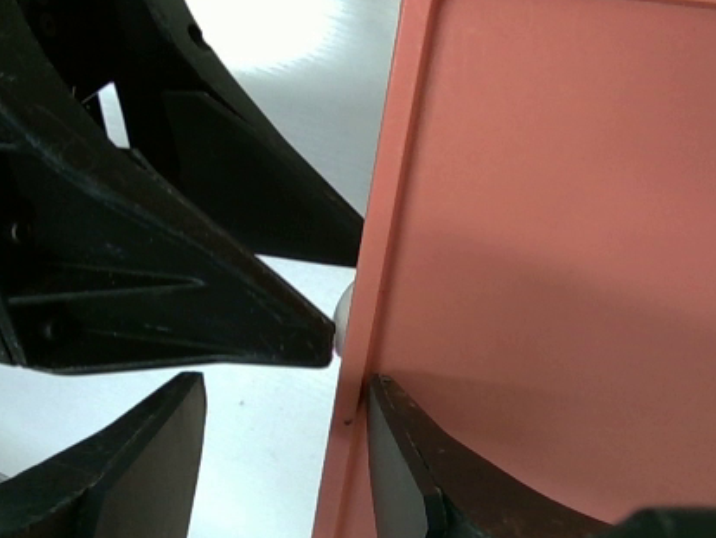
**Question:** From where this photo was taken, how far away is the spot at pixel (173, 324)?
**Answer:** 6.3 in.

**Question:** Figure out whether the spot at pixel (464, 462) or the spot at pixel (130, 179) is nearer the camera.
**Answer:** The spot at pixel (464, 462).

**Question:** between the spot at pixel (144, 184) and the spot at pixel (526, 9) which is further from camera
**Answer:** The spot at pixel (144, 184).

